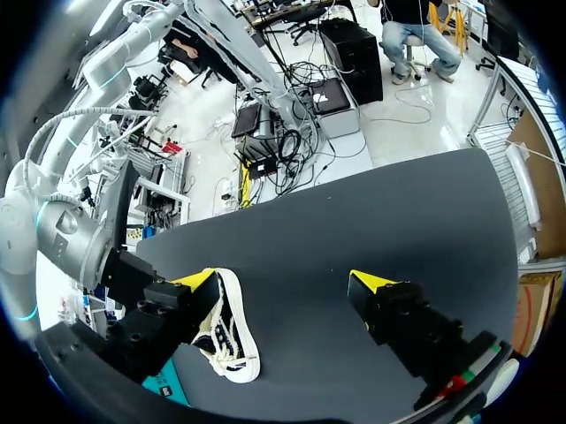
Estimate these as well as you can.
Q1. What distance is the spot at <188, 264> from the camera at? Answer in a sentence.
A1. The camera is separated from the spot at <188, 264> by 42.4 cm.

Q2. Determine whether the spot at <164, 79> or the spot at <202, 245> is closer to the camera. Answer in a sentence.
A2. In the comparison between the spot at <164, 79> and the spot at <202, 245>, the closer to the camera is the spot at <202, 245>.

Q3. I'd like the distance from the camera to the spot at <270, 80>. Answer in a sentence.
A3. The distance between the lens and the spot at <270, 80> is 81.1 cm.

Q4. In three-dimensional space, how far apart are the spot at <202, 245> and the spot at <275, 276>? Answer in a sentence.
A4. In the real scene, the spot at <202, 245> and the spot at <275, 276> are separated by 21.3 cm, point to point.

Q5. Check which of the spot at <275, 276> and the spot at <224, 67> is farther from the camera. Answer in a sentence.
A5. Of the spot at <275, 276> and the spot at <224, 67>, the more distant from the viewpoint is the spot at <224, 67>.

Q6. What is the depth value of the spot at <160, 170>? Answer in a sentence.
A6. From the look of it, the spot at <160, 170> is 155.8 cm from the camera.

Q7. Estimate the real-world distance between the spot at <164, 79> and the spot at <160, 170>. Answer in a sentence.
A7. The spot at <164, 79> and the spot at <160, 170> are 481.1 cm apart.

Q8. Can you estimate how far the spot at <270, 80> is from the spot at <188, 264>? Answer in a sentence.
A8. The 3D distance between the spot at <188, 264> and the spot at <270, 80> comes to 91.4 cm.

